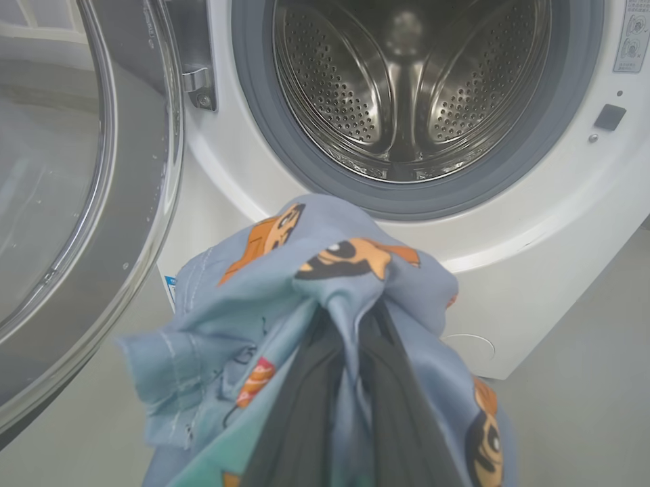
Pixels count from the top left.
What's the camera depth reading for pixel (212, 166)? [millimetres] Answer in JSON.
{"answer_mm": 375}
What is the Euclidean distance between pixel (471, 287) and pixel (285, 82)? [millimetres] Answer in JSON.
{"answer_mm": 323}
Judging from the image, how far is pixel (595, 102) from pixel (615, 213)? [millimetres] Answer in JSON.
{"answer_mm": 120}
